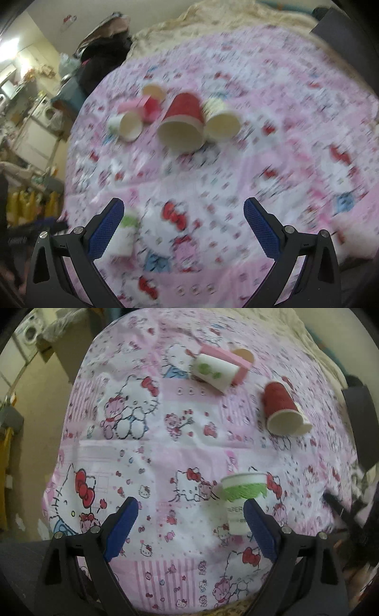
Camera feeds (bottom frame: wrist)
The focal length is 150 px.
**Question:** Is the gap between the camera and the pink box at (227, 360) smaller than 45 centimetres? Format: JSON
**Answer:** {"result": true}

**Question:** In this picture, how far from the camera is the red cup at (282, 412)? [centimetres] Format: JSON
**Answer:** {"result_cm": 23.0}

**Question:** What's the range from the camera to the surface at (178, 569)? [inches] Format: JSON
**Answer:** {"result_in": 6.2}

